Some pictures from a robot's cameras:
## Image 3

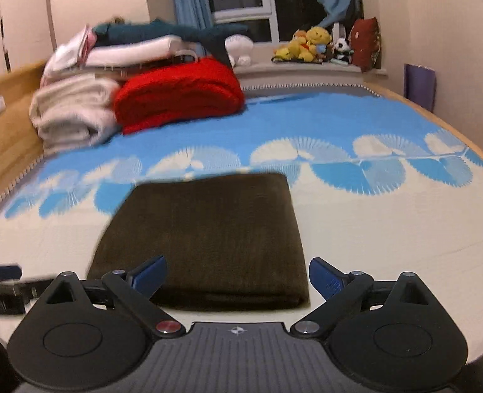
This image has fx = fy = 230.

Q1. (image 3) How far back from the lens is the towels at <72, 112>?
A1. 33.9 in.

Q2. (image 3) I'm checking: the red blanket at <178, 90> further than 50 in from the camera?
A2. No.

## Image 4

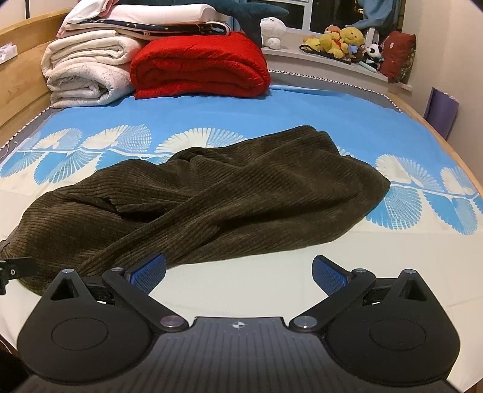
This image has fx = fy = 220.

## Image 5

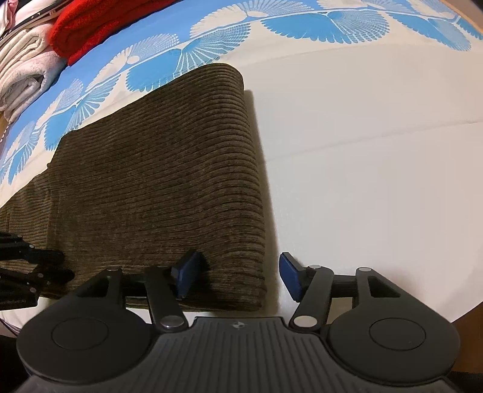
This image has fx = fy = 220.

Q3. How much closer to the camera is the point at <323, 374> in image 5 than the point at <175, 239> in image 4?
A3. 11.9 in.

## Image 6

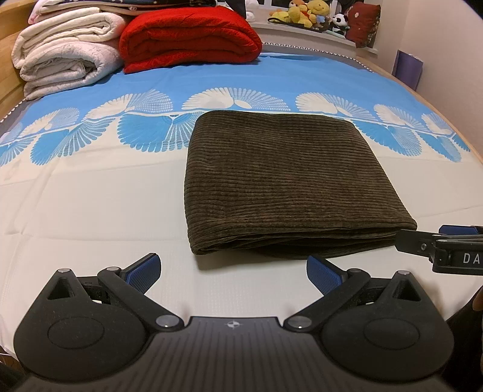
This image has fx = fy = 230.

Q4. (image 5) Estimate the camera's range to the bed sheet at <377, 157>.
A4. 7.7 in.

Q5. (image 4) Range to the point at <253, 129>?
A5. 25.6 in.

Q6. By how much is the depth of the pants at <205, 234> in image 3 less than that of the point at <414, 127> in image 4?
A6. 17.2 in.

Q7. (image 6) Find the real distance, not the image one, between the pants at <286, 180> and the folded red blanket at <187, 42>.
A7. 29.8 in.

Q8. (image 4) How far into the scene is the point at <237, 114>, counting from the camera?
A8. 28.4 in.

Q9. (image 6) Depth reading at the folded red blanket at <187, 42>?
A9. 27.3 in.

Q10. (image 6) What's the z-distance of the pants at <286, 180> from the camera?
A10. 11.0 in.

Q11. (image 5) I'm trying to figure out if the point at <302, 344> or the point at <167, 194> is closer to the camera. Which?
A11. The point at <302, 344>.

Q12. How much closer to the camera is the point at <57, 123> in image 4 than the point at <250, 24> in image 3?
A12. 42.5 in.

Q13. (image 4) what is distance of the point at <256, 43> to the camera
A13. 32.9 in.

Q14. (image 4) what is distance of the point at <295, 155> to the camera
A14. 17.7 in.

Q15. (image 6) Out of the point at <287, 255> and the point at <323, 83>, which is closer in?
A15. The point at <287, 255>.

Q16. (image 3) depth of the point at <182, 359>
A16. 1.7 in.

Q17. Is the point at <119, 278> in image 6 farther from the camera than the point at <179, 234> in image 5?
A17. No.

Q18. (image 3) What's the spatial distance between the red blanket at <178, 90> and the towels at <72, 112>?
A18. 21.9 in.

